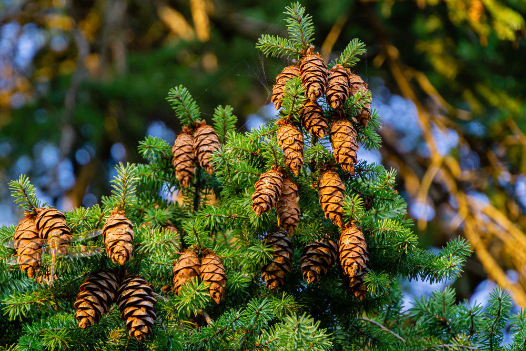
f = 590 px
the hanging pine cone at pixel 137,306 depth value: 52.2 centimeters.
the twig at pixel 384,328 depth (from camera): 64.4 centimeters.
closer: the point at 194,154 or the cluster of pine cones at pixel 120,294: The cluster of pine cones at pixel 120,294.
